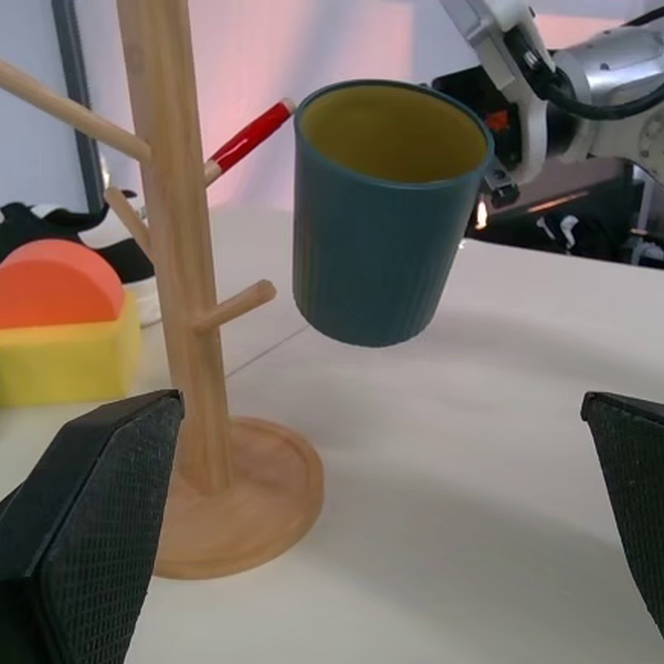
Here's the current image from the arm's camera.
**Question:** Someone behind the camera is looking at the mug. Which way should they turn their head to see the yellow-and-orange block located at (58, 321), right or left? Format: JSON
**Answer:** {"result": "left"}

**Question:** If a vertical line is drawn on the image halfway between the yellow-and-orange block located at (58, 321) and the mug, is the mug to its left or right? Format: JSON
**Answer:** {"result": "right"}

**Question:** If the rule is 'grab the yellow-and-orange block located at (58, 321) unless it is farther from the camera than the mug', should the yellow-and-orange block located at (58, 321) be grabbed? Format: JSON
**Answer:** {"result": "no"}

